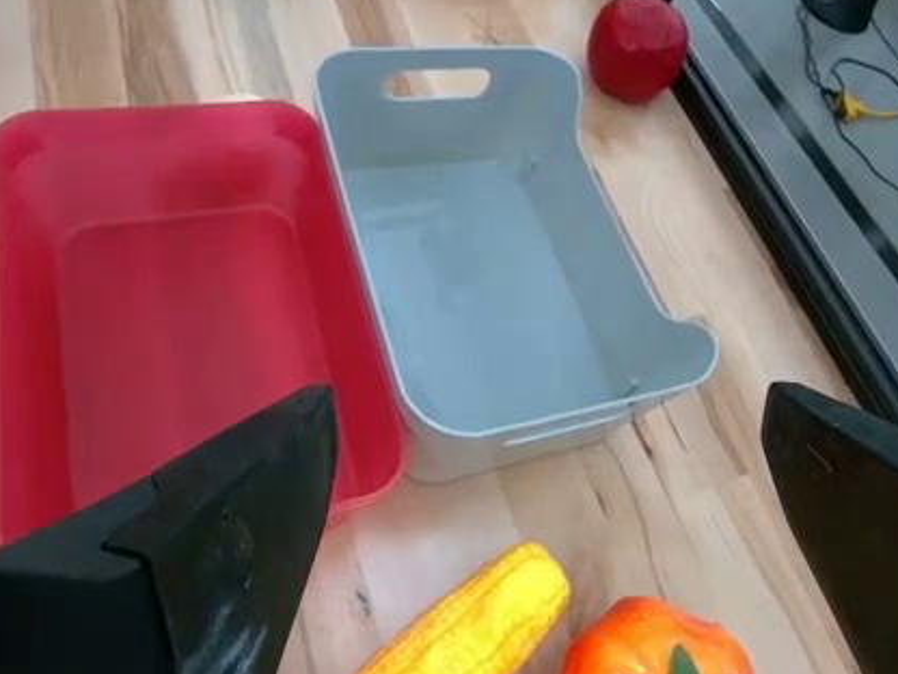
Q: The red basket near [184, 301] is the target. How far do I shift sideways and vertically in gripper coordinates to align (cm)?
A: left: 15.0 centimetres, down: 5.8 centimetres
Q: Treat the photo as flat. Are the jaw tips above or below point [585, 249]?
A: below
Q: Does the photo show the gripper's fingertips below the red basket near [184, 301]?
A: yes
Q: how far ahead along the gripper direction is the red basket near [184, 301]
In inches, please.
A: 8.0 inches
